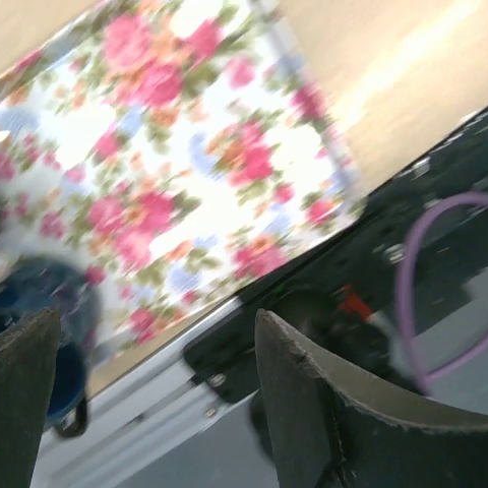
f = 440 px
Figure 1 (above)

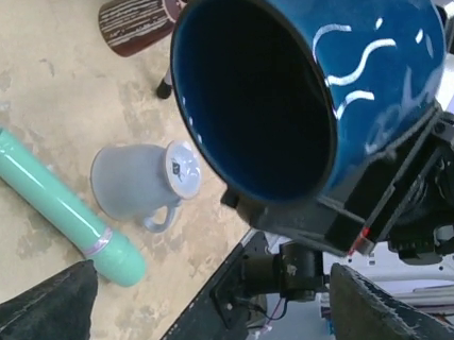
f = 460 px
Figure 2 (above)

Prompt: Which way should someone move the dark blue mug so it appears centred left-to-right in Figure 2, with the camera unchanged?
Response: left

